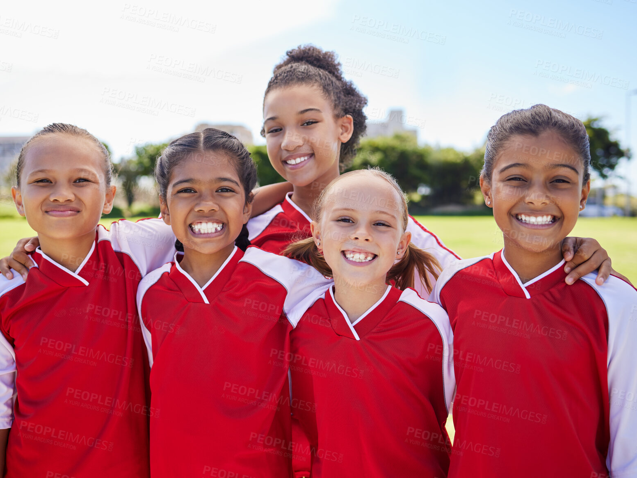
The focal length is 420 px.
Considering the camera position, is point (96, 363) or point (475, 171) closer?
point (96, 363)

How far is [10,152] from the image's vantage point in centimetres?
4166

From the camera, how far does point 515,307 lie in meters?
1.88

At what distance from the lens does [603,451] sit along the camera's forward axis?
5.91ft

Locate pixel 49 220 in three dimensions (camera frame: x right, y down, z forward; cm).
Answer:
(-132, -9, 204)

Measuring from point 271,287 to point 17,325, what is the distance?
47.9 inches

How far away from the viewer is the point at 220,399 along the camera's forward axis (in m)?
1.93

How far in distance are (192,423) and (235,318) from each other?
500mm

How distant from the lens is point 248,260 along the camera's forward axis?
7.08 feet

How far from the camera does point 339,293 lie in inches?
80.6

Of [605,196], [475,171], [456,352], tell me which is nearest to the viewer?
[456,352]

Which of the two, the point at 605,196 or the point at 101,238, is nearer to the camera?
the point at 101,238

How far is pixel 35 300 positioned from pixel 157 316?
59 centimetres

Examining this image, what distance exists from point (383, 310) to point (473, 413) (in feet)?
1.84

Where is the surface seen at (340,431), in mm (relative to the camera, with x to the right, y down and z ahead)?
(95, 841, 1860)

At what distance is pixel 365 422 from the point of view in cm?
183

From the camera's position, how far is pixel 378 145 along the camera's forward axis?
100 ft

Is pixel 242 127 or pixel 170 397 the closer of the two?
pixel 170 397

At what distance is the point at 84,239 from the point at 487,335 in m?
2.04

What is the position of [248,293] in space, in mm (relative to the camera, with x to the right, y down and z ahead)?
(-342, 269, 2069)

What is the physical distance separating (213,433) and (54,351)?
0.87 m

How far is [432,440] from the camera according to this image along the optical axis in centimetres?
189

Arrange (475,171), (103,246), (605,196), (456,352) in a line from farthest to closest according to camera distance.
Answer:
(605,196) → (475,171) → (103,246) → (456,352)
